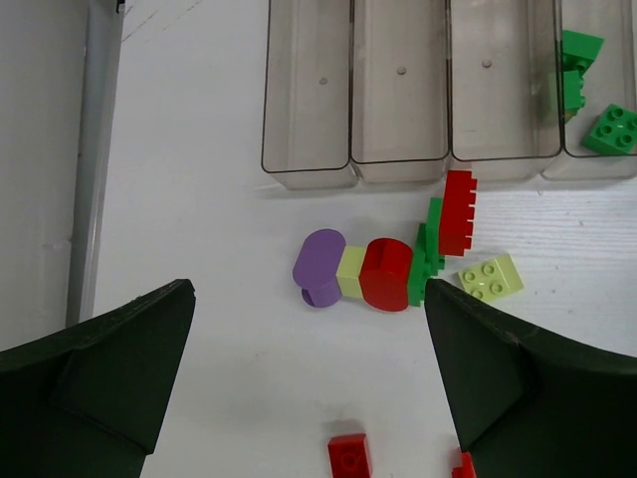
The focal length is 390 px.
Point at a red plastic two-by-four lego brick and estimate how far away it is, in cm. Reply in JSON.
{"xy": [348, 450], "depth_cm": 32.7}
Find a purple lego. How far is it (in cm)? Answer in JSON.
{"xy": [315, 269], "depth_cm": 32.7}
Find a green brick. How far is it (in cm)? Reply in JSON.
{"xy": [611, 136], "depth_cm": 31.0}
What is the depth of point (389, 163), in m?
0.312
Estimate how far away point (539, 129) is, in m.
0.342
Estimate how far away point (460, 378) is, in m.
0.113
